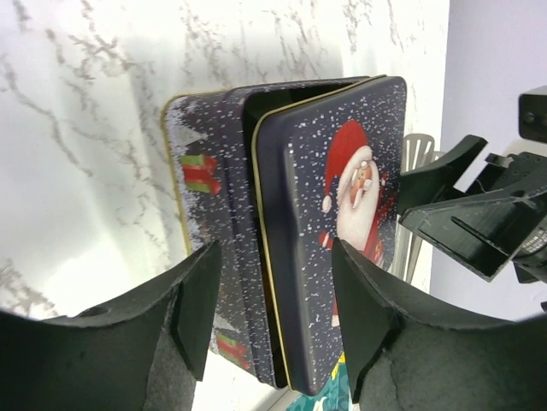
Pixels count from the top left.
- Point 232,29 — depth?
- 0.199 m
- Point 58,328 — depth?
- 0.041 m
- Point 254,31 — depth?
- 0.213 m
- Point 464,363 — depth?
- 0.050 m
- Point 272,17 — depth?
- 0.224 m
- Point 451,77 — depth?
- 0.624 m
